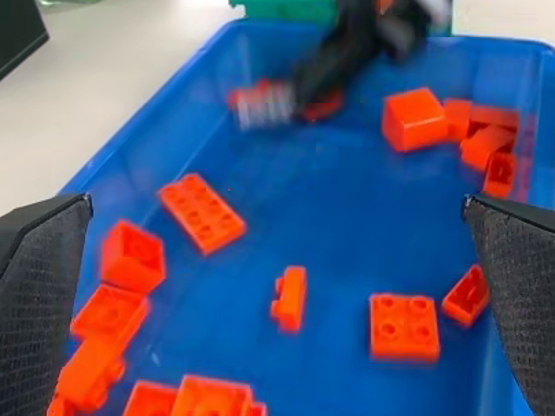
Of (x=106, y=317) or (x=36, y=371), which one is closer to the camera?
(x=36, y=371)

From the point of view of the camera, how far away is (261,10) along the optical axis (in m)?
0.396

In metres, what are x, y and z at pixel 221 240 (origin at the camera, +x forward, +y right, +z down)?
(0.307, -0.032, 0.019)

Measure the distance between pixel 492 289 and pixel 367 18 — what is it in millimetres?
249

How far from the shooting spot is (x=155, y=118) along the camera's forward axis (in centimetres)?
32.3

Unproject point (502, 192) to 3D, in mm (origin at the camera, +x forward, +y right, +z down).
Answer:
(306, 123, -9)

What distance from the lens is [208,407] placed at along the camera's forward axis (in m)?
0.213

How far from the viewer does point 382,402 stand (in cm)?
23.9

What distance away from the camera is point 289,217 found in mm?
326

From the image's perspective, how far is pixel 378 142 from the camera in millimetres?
367

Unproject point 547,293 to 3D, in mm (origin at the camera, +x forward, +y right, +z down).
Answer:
(81, 39, 12)

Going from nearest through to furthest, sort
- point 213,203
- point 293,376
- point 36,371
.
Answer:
point 36,371 → point 293,376 → point 213,203

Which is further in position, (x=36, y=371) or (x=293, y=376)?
(x=293, y=376)

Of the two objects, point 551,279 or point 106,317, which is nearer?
point 551,279

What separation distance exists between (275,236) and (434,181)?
104 millimetres

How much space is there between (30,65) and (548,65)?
492 millimetres

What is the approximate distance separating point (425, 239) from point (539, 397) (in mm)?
221

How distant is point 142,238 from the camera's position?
0.924 feet

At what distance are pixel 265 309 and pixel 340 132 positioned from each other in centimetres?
15.3

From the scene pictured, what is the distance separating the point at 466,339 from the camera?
0.255 meters

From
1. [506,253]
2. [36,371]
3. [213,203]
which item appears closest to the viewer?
[36,371]

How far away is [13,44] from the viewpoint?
54.0cm

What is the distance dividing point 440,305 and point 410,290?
0.016 m
